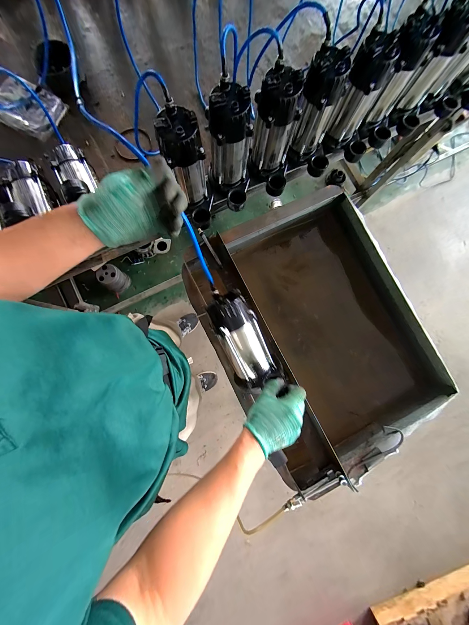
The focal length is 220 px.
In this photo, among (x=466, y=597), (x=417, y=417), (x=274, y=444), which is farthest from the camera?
(x=466, y=597)

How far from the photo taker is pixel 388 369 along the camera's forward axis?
29.11 inches

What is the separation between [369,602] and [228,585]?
772mm

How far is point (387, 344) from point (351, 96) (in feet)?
2.385

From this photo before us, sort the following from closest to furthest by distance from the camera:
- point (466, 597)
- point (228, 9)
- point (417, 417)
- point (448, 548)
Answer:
point (417, 417) < point (228, 9) < point (466, 597) < point (448, 548)

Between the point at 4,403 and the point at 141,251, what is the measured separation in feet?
4.500

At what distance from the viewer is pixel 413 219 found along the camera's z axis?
1.614 meters

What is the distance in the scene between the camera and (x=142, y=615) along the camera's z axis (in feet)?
0.801

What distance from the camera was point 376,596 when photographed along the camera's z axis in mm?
1219

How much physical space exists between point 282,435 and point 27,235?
0.497m

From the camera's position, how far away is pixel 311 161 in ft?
2.222

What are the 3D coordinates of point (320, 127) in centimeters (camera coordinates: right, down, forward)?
(23.6, -50.7, 61.4)

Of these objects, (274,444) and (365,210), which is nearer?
(274,444)

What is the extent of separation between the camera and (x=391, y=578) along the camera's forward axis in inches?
48.60

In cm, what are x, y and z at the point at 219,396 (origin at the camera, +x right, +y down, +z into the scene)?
(-8.9, 49.4, 132.5)

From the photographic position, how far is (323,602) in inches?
48.60

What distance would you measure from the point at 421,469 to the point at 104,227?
191.1cm

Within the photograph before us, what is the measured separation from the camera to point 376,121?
713 millimetres

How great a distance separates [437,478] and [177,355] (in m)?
1.709

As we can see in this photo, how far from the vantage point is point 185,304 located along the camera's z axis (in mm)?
1424

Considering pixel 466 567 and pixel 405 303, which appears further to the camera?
pixel 466 567

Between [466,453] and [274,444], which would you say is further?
[466,453]

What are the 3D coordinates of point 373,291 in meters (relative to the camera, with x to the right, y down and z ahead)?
(0.445, -0.069, 0.718)
